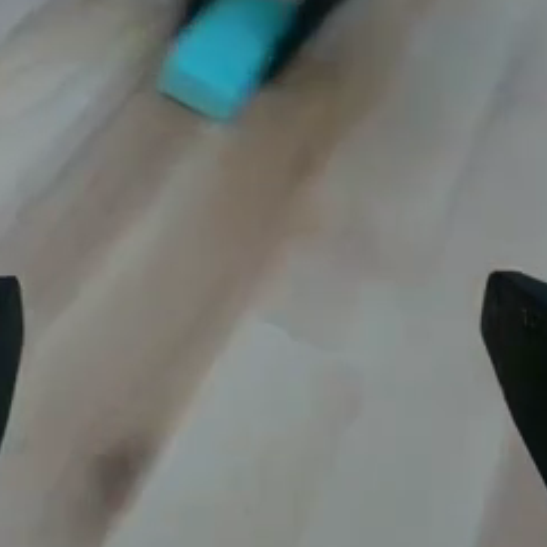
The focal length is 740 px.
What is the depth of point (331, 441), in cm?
21.6
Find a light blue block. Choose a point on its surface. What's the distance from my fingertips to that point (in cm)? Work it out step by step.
Where the fingertips would meet: pixel (253, 310), depth: about 11.0 cm
Light blue block: pixel (211, 80), depth: about 27.0 cm
Ahead = object depth - fingertip depth = 27.0 - 11.0 = 16.0 cm
Right of the fingertips: about -0.1 cm
Down from the fingertips: about -5.7 cm
Distance = sqrt(ahead^2 + right^2 + down^2) = sqrt(16.0^2 + (-0.1)^2 + (-5.7)^2) = 17.0 cm
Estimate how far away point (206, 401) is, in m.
0.217
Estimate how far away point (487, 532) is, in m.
0.207
